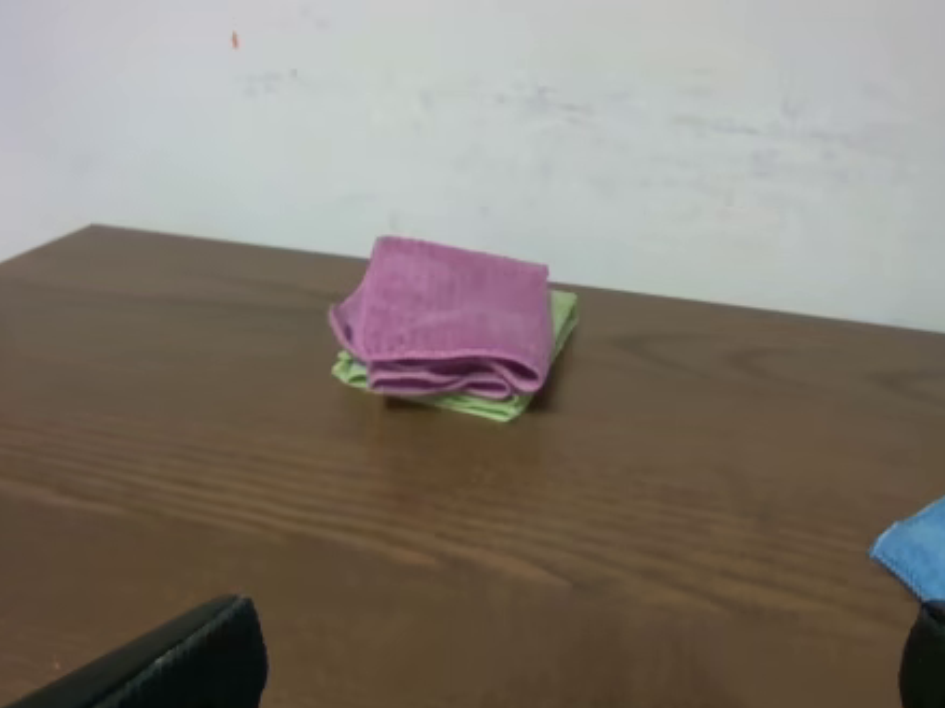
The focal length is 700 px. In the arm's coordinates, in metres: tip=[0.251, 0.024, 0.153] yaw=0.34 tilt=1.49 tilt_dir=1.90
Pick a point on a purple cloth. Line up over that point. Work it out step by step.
Purple cloth: pixel (446, 321)
Spot straight below the gripper: below the image
Error right in the image ≈ -0.069 m
Error up in the image ≈ 0.319 m
Image right, in the arm's axes = (cos(yaw), sin(yaw)) = (cos(0.34), sin(0.34)) = (0.943, 0.333)
Image up, in the arm's axes = (-sin(yaw), cos(yaw)) = (-0.333, 0.943)
Move = error right × image right + error up × image up = -0.069 × (0.943, 0.333) + 0.319 × (-0.333, 0.943) = (-0.171, 0.278) m
Target = tip + move = (0.251, 0.024) + (-0.171, 0.278) = (0.080, 0.302) m
Distance to move = √((-0.171)² + 0.278²) = 0.326 m
Lined up before moving (within 0.02 m)? 0.326 ≥ 0.02, so no
